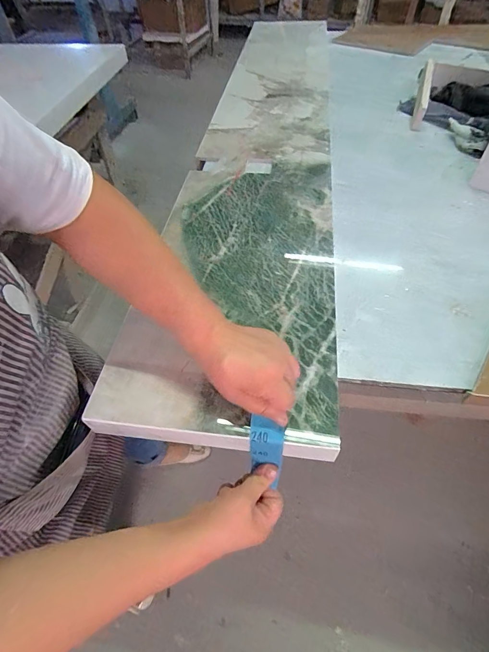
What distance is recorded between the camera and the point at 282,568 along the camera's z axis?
100.7 centimetres

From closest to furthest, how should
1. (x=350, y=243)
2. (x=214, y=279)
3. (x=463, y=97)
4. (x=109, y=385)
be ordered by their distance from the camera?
(x=109, y=385)
(x=214, y=279)
(x=350, y=243)
(x=463, y=97)

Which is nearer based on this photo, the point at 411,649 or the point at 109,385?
the point at 109,385

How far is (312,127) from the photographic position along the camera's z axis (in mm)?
805

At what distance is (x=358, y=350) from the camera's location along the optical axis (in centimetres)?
44.1

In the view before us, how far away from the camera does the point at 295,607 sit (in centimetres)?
94.2

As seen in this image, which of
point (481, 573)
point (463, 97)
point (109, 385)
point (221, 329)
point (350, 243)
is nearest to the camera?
point (221, 329)

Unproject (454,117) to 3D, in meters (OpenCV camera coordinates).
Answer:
(0.486, -0.483, 0.793)

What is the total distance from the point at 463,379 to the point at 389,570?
882mm

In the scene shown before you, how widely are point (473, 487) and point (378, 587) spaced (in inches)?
17.05

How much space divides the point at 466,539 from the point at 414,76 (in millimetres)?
1360

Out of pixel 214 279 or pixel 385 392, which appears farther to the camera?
pixel 385 392

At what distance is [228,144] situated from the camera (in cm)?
77.7

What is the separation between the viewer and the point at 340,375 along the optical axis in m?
0.42

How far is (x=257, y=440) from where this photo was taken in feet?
1.20

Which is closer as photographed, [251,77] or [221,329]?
[221,329]

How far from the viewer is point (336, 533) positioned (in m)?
1.06

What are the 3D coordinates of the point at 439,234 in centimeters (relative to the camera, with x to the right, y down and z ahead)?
(32.4, -15.3, 56.8)

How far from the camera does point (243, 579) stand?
98.6 cm

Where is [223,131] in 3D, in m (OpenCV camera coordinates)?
(-0.049, -0.454, 0.798)

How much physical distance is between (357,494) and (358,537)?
4.79 inches

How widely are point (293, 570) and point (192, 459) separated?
1.457ft

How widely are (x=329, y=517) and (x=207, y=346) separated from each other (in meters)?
0.98
